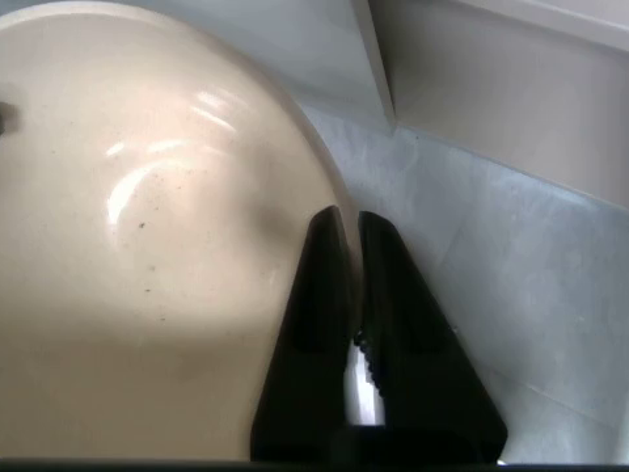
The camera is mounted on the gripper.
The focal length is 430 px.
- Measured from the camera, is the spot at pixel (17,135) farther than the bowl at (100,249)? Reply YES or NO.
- NO.
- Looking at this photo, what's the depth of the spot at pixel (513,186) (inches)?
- ~23.5 inches.
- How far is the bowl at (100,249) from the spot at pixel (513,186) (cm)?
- ~55.9 centimetres.
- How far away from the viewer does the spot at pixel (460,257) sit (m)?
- ~0.613 metres.
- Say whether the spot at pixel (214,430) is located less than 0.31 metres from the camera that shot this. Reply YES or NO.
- YES.
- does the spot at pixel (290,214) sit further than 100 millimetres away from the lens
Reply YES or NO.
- YES.
